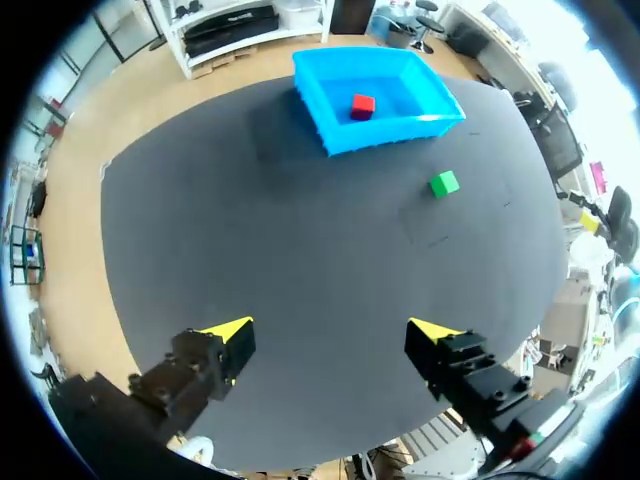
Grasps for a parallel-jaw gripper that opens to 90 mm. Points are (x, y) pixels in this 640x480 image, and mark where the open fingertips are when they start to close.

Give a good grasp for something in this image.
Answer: [[435, 172], [447, 199]]

